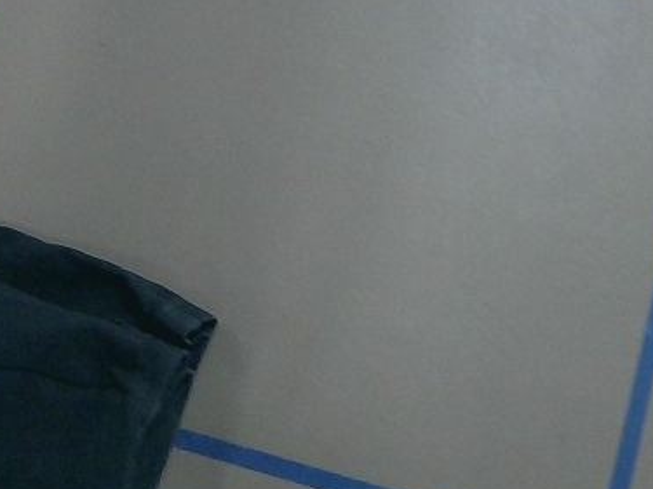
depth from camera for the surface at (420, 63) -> Approximately 0.43 m.
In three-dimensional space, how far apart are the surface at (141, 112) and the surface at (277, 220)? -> The distance is about 0.09 m.
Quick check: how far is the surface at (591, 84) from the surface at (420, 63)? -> 0.09 m
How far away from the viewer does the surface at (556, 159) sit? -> Somewhere near 0.43 m.
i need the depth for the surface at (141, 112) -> Depth: 0.42 m.
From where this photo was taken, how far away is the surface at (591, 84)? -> 0.44 m from the camera.
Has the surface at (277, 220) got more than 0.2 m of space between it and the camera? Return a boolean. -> true
